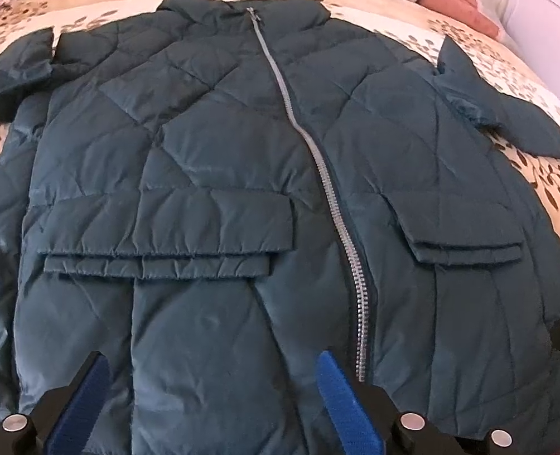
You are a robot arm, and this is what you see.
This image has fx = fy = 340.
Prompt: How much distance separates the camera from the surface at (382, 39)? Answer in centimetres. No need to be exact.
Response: Estimated at 44 centimetres.

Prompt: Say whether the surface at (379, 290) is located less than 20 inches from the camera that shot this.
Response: Yes

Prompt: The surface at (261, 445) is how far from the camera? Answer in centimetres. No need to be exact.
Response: It's 13 centimetres away.

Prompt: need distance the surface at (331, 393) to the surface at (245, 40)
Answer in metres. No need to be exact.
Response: My estimate is 0.40 metres.

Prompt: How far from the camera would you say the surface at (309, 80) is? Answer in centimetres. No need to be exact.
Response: Estimated at 33 centimetres.

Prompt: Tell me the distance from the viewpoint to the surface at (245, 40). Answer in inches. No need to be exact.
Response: About 15 inches from the camera.

